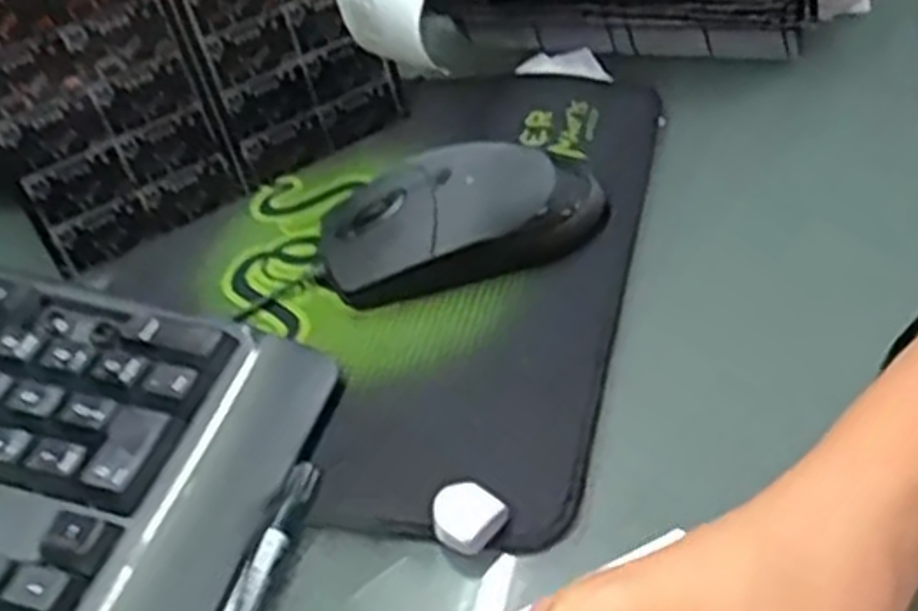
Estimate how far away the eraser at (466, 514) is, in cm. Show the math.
Edges: (431, 518), (509, 518)
Actual size ≈ 2.5 cm
Apparent size = 509 − 431 = 78 px
Focal length ≈ 1090 px
Distance = focal length × actual size ÷ apparent size = 1090 × 2.5 ÷ 78 = 34.9 cm
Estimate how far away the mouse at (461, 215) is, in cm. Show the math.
Edges: (317, 259), (601, 185)
Actual size ≈ 11.6 cm
Apparent size = √((601 − 317)² + (259 − 185)²) = 293 px
Distance = focal length × actual size ÷ apparent size = 1090 × 11.6 ÷ 293 = 43.2 cm
